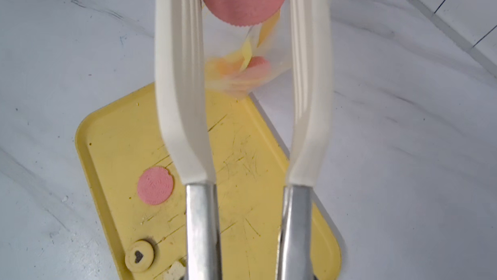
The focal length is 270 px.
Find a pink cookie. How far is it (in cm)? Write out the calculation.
Location: (155, 186)
Opposite edges: (137, 185), (173, 185)
Span in the image = 173 - 137 = 36 px
True span ≈ 4.4 cm
Depth = focal length * true span / span in the image = 270 * 4.4 / 36 = 33.0 cm
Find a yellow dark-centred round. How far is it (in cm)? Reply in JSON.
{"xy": [139, 256], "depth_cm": 29.3}
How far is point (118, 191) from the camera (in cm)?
32.6
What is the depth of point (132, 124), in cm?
35.6
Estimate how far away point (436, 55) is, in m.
0.396
